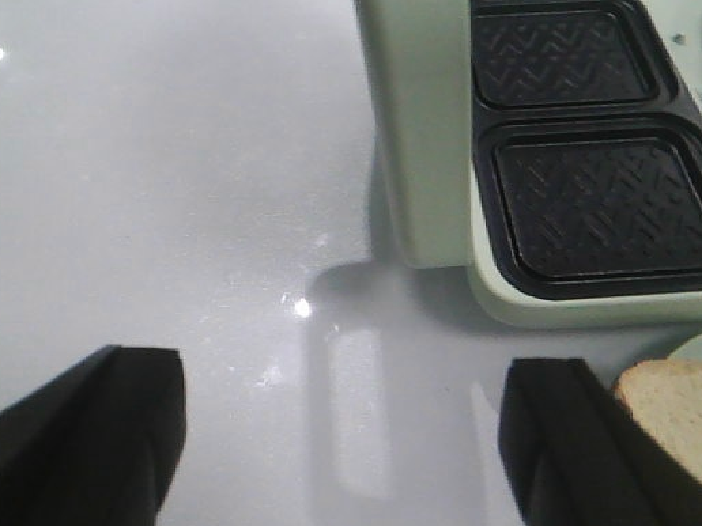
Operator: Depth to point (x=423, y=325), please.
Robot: 38.7 cm
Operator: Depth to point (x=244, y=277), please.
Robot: 40.8 cm
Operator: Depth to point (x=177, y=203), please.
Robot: 44.2 cm
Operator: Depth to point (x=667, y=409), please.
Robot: 31.5 cm
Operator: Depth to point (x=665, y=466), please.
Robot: 8.3 cm
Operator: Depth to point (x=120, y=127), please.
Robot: 48.2 cm
